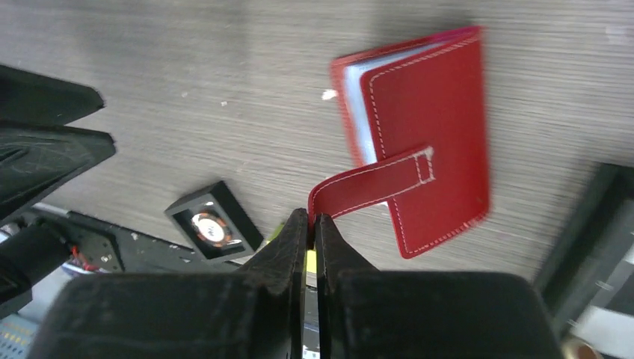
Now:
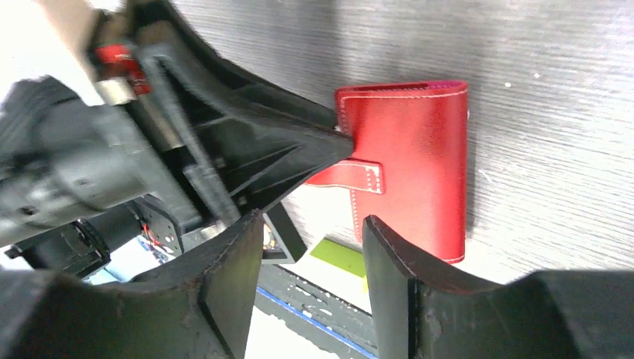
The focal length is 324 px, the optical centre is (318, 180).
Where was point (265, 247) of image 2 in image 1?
[219, 243]
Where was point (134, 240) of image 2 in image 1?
[60, 269]
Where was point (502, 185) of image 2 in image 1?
hidden
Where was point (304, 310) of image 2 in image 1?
hidden
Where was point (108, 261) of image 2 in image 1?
[32, 297]
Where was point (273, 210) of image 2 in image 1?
[225, 203]
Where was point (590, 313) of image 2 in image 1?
on the gripper
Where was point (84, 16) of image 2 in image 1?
out of view
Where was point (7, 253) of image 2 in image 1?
out of view
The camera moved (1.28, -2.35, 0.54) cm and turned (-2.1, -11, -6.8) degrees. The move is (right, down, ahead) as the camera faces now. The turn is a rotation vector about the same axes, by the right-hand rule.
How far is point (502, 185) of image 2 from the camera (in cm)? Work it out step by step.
Same point in image 1: hidden, so can't triangulate
Depth by eye ≈ 17.6 cm
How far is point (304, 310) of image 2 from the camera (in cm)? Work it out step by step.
Same point in image 1: hidden, so can't triangulate
Depth by eye ≈ 36.8 cm
